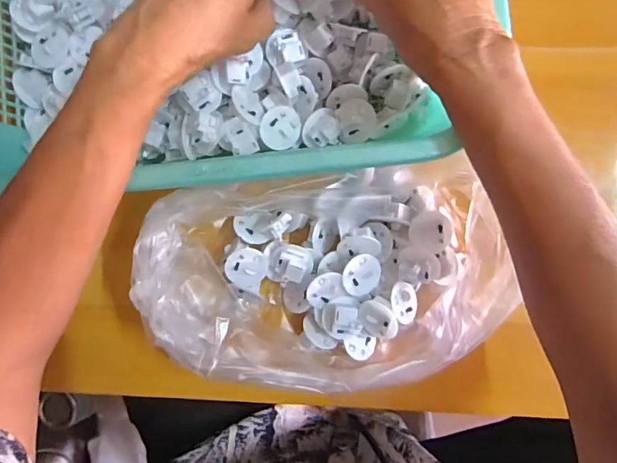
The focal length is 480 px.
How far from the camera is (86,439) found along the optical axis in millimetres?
848

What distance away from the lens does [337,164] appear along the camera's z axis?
1.015 ft

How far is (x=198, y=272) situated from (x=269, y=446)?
0.201 meters

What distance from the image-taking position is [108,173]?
11.11 inches

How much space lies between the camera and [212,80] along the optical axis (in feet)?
1.155

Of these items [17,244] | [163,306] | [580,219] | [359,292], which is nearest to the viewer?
[580,219]

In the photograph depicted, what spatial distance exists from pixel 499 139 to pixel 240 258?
0.666 ft

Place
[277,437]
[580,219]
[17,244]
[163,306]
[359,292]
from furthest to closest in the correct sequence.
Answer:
[277,437] > [359,292] > [163,306] > [17,244] > [580,219]

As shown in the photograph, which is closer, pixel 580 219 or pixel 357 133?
pixel 580 219

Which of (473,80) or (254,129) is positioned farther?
(254,129)

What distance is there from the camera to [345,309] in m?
0.359

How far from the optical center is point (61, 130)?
0.275 meters

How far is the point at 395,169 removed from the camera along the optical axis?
0.377m

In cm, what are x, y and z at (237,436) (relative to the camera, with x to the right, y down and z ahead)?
(-6.8, 19.7, 46.0)

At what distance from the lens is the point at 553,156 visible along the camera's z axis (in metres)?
0.251

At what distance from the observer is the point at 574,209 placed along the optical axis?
0.807ft

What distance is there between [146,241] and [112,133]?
88 mm

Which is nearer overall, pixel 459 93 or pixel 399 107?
pixel 459 93

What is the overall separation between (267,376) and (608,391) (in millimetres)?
210

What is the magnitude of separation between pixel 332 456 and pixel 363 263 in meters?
0.202

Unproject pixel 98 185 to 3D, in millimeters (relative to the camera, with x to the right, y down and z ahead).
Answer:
(-123, -27, 279)

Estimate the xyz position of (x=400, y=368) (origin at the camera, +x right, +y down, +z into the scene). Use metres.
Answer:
(0.067, 0.100, 0.347)

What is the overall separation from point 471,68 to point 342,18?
15.4 cm
